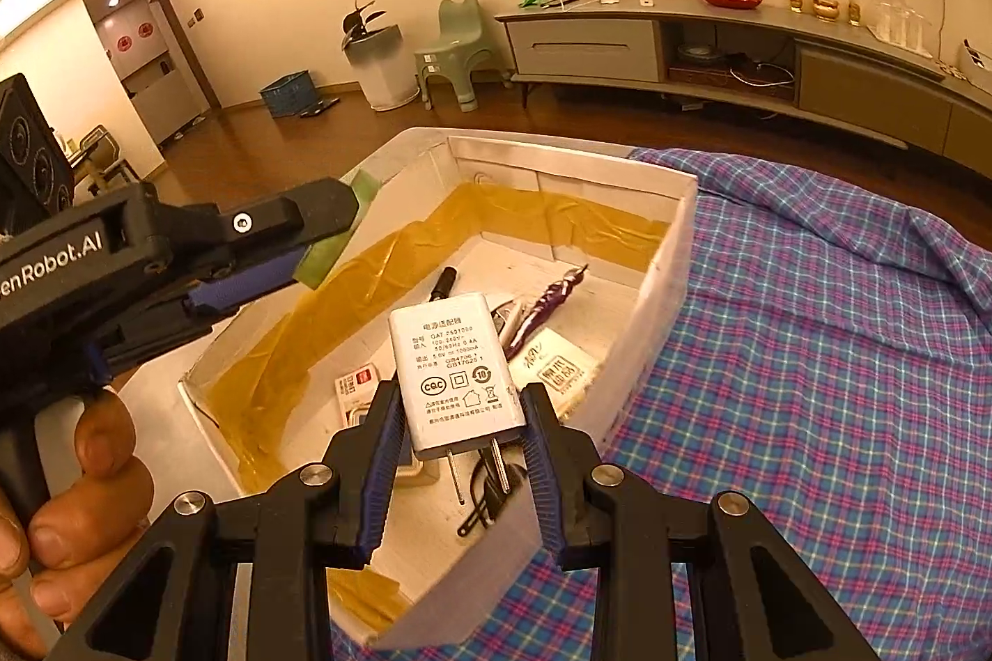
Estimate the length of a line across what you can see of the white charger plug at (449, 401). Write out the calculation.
Physical size ≈ 2.8 cm
Edge pixels: (405, 412), (513, 387)
Size in the image = √((513 - 405)² + (412 - 387)²) = 111 px
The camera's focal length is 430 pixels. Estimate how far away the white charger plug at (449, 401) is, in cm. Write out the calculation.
Distance from the camera = focal length × physical size / size in the image = 430 × 2.8 / 111 = 10.8 cm
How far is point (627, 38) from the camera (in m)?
1.21
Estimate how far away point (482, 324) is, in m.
0.12
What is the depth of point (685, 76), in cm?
121.0
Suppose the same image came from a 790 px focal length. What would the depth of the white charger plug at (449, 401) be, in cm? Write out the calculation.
Distance from the camera = focal length × physical size / size in the image = 790 × 2.8 / 111 = 19.9 cm
